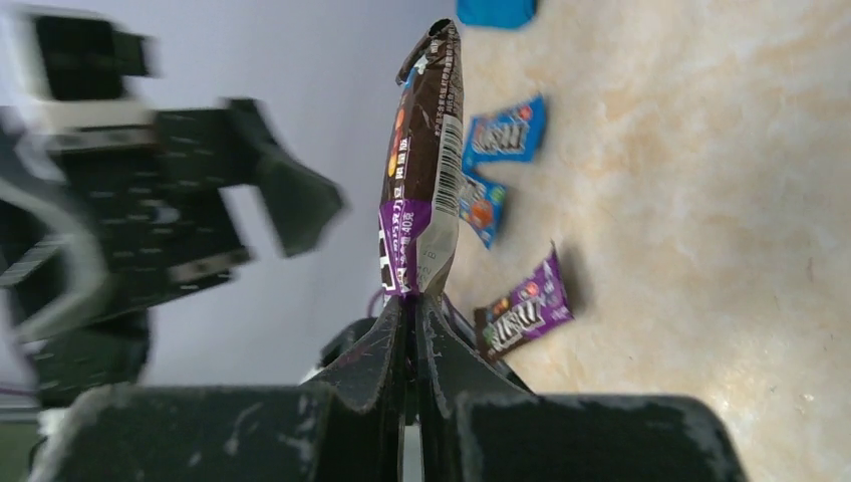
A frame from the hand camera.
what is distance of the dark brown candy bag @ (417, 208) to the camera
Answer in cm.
The dark brown candy bag @ (417, 208) is at a depth of 13.8 cm.
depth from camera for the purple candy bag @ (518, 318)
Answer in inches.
From the viewpoint of this photo, the purple candy bag @ (518, 318) is 14.5 in away.
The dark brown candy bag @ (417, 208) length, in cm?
Judging from the image, the dark brown candy bag @ (417, 208) is about 8.8 cm long.
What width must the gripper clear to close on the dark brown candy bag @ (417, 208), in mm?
The dark brown candy bag @ (417, 208) is approximately 23 mm in width.
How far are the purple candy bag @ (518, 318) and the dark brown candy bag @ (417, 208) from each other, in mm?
A string stretched from the purple candy bag @ (518, 318) to the dark brown candy bag @ (417, 208) would measure 256 mm.
